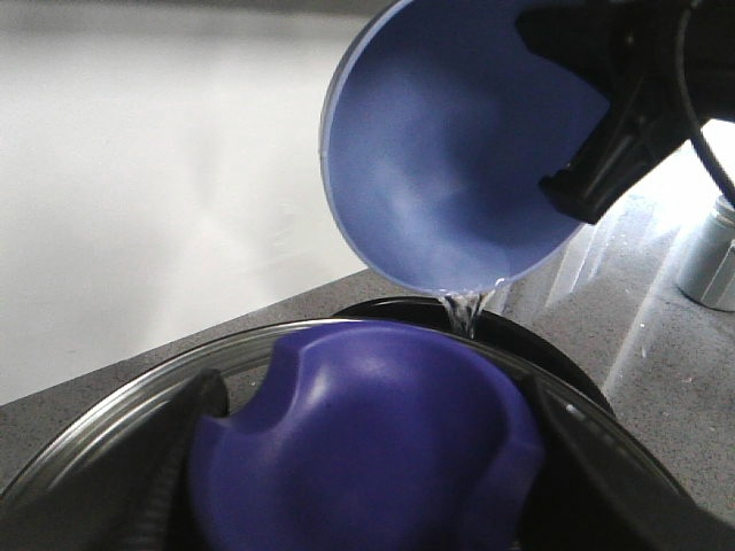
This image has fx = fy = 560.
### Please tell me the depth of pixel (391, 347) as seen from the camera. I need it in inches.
Roughly 4.2 in.

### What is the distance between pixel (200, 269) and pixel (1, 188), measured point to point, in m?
I'd say 0.168 m.

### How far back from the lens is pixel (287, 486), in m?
Roughly 0.089 m.

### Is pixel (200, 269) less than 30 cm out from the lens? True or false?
false

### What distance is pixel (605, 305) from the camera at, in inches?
It's roughly 26.7 in from the lens.

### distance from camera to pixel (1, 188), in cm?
34.1 cm, roughly.

